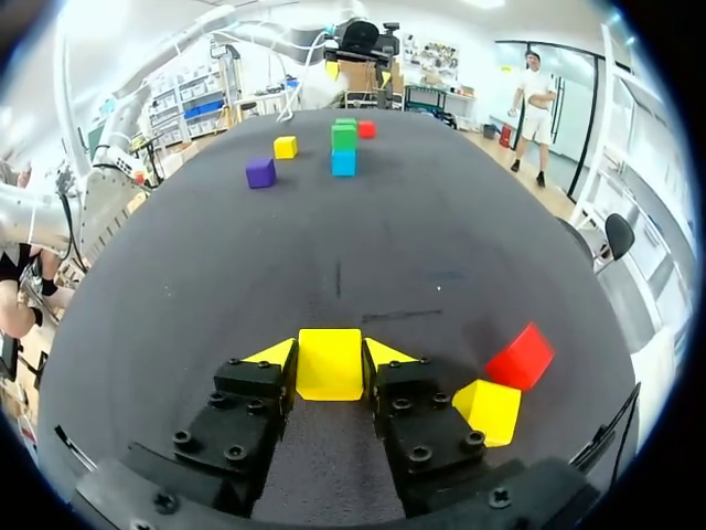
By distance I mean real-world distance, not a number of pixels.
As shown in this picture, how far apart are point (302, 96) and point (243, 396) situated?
14.649 ft

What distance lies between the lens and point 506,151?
2.944 meters

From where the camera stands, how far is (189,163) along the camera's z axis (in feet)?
1.290

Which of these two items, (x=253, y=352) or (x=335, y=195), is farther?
(x=335, y=195)

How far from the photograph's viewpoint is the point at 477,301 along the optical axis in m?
0.152

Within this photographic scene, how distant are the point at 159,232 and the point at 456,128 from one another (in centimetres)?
487.4

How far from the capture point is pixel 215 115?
136.93 inches

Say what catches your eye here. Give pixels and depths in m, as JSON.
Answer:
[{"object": "yellow cube", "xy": [329, 377], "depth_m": 0.089}]

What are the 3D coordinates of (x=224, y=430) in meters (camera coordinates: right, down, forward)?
(-0.031, 0.048, 0.046)

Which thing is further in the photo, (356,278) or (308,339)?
(356,278)

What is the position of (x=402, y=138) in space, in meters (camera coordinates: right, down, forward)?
(0.136, -0.249, 0.433)

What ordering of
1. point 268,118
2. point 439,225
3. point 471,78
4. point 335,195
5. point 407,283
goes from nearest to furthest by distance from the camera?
point 407,283 → point 439,225 → point 335,195 → point 268,118 → point 471,78

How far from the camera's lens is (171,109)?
3.174 meters

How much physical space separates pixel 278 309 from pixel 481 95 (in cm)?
541.8

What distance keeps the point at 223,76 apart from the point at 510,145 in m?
5.525

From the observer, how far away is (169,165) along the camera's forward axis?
7.373 ft

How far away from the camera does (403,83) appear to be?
2994 millimetres

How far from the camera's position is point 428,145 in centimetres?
40.9
